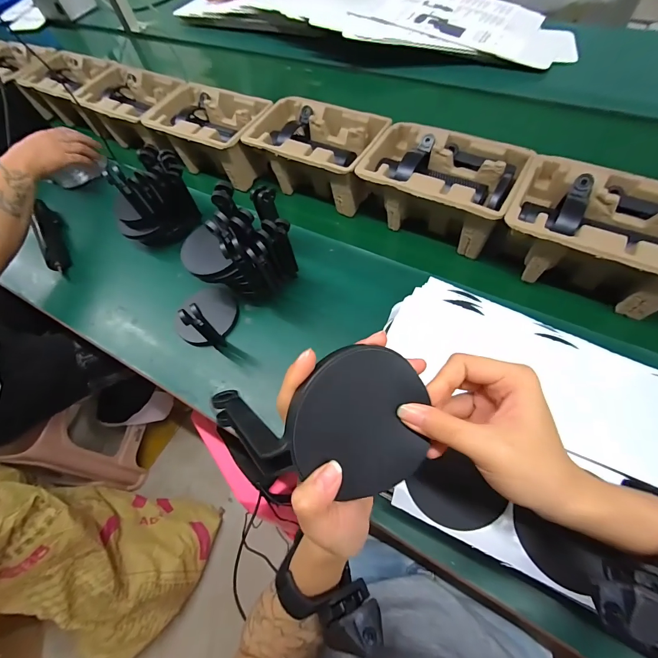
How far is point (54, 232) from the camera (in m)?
0.658
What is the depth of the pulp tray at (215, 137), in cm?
69.1
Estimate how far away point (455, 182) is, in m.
0.495
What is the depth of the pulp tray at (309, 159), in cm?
62.4
